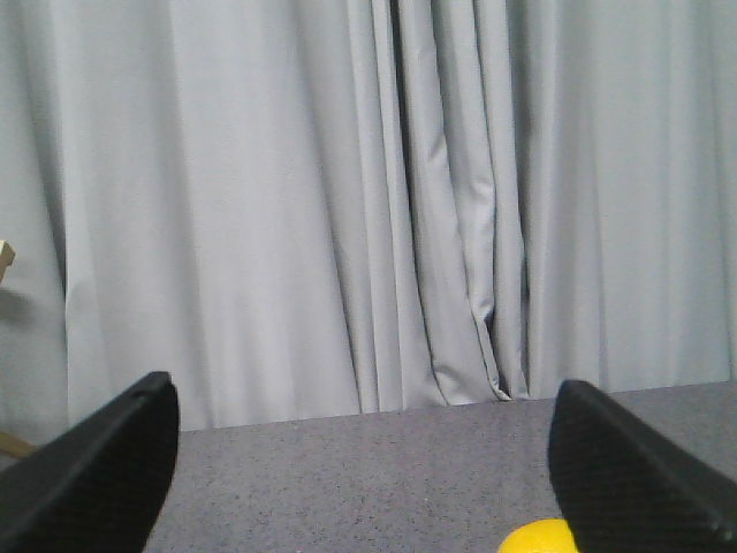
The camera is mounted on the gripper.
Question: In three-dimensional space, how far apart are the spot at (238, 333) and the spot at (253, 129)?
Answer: 0.267 meters

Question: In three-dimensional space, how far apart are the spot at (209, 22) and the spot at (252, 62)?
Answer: 0.071 meters

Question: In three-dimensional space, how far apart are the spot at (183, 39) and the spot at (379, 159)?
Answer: 0.272 meters

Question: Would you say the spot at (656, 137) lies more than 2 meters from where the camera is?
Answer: Nope

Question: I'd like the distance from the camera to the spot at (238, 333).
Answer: 0.756 meters

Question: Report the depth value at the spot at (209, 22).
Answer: 0.671 meters

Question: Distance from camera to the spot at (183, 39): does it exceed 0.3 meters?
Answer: Yep

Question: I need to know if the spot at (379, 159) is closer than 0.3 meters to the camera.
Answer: Nope

